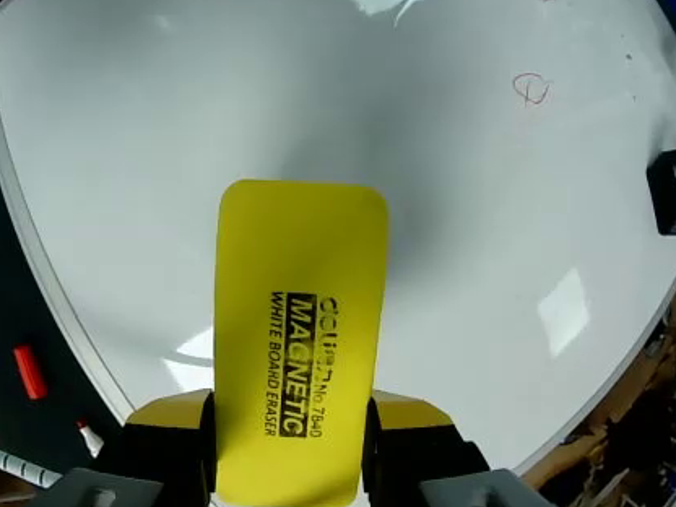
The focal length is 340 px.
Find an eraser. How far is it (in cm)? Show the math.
Position in the image: (298, 337)
Endpoints: (212, 341), (377, 349)
Apparent size = √((377 − 212)² + (349 − 341)²) = 165 px
True size ≈ 4.4 cm
Distance from the camera = focal length × true size ÷ apparent size = 340 × 4.4 ÷ 165 = 9.1 cm
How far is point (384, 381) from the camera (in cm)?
18.3
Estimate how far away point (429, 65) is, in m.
0.178
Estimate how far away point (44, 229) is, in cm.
17.5
